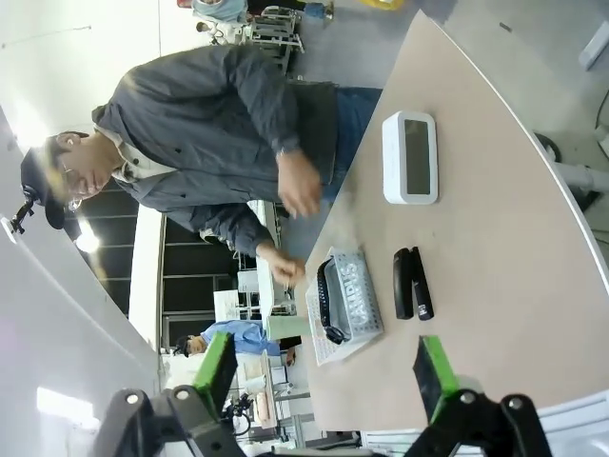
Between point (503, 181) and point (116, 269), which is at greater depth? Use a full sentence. Ranking point (503, 181) and point (116, 269) by depth, the farther comes out as point (116, 269).
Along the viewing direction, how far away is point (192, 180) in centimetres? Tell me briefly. Looking through the camera, point (192, 180) is about 87.4 centimeters away.
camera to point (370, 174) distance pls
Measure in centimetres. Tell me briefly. From the lens, point (370, 174) is about 78.7 centimeters away.
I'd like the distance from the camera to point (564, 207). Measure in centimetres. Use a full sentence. Relative to the camera, point (564, 207) sits at a depth of 26.9 centimeters.
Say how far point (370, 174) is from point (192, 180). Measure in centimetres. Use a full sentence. A string stretched from point (370, 174) to point (192, 180) would measure 45.4 centimeters.
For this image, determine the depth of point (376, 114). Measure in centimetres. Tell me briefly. Looking through the camera, point (376, 114) is about 72.1 centimeters away.
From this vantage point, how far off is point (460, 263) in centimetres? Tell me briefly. The picture puts point (460, 263) at a depth of 47.9 centimeters.
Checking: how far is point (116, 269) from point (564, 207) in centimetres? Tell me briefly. Point (116, 269) and point (564, 207) sit about 554.9 centimeters from each other.
